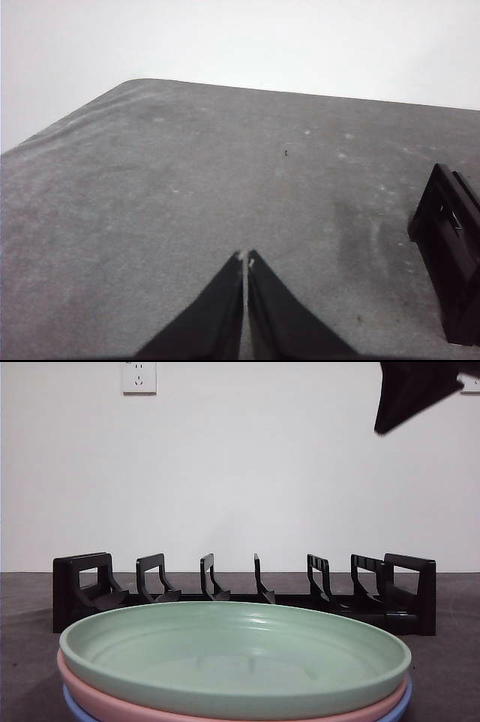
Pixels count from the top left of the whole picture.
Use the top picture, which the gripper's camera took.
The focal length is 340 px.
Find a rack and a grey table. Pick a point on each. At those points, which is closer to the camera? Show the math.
Rack: at (450, 248), depth ≈ 26.0 cm
Grey table: at (188, 188), depth ≈ 38.8 cm
Comparison: 26.0 < 38.8
Closer to the camera: rack
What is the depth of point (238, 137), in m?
0.513
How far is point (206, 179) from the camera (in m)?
0.406
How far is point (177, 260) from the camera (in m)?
0.291
